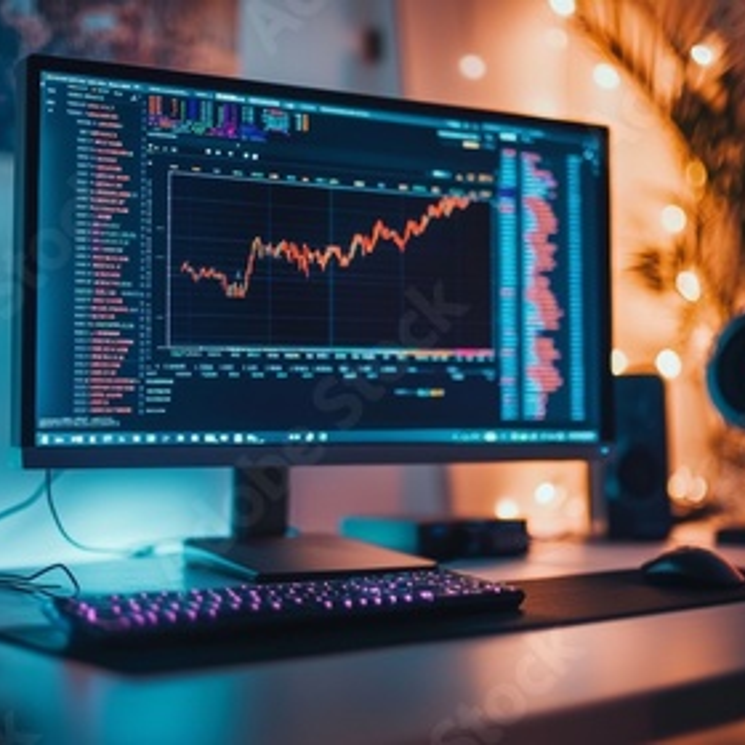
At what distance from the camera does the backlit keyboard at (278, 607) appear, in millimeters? 1669 mm.
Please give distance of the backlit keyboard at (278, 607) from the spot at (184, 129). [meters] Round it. 0.55 m.
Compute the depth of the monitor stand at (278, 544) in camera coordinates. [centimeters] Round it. 210 cm.
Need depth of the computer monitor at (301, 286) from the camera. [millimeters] 2059 mm.
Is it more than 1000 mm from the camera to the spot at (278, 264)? Yes.
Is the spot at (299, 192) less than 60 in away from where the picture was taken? No.
